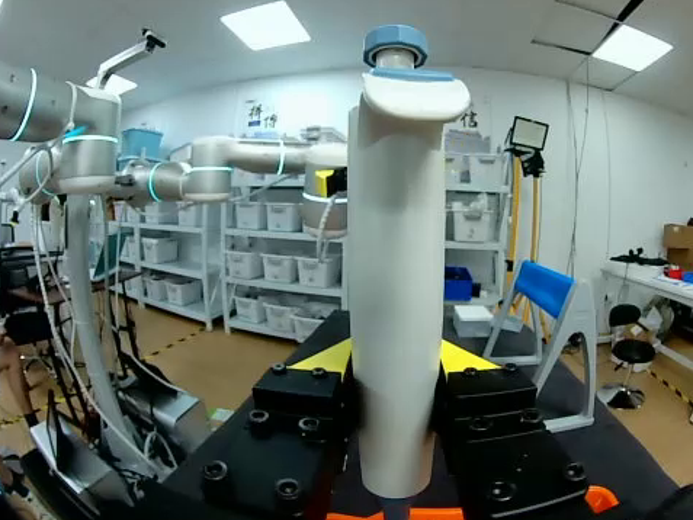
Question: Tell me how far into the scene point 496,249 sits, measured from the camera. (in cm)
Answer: 202.0 cm

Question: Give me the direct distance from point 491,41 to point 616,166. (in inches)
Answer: 70.8 in

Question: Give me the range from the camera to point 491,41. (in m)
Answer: 1.818 m

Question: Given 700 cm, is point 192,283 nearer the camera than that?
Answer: yes

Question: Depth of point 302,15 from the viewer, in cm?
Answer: 177.9 cm

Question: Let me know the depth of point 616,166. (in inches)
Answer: 81.2 in

